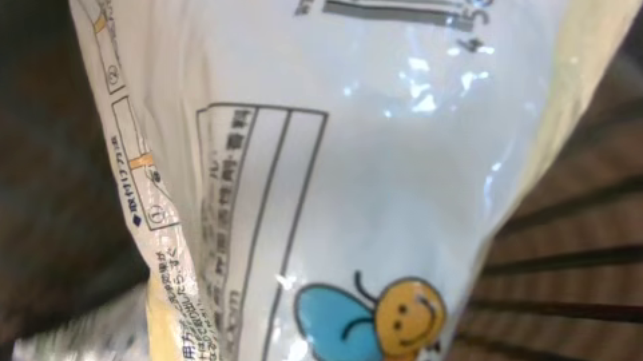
i need the depth for the point at x=47, y=54
~18.1 cm
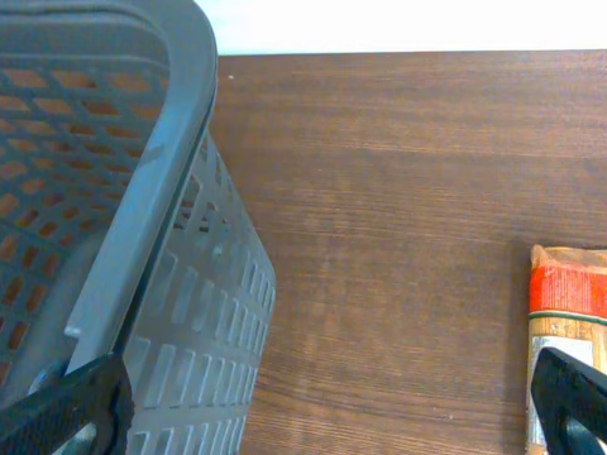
i need the depth for the point at x=240, y=397
~33.3 cm
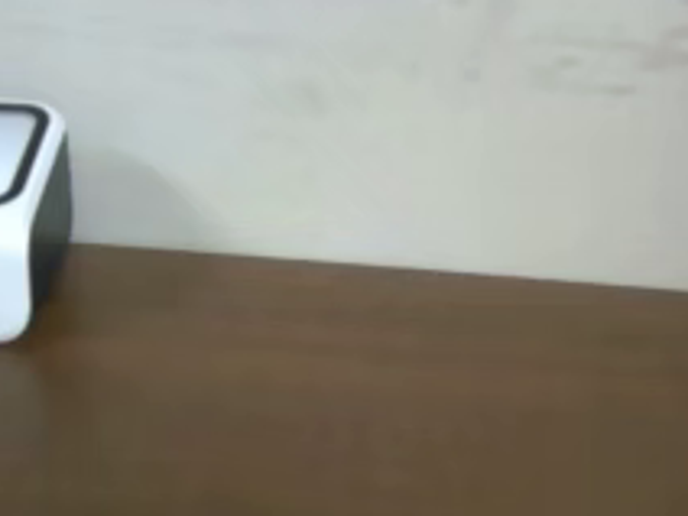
i need the depth for the point at x=206, y=47
~60.6 cm
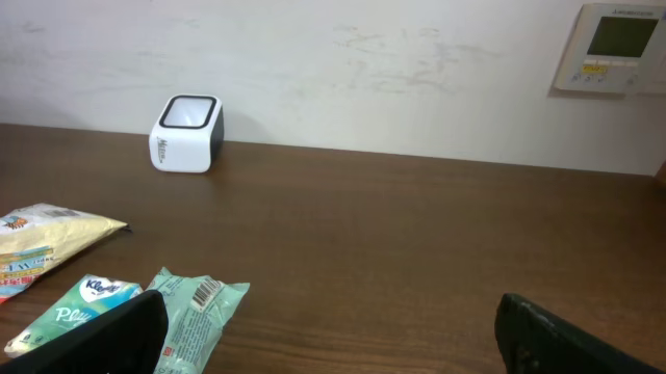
i need the depth for the point at x=174, y=327
~23.6 cm
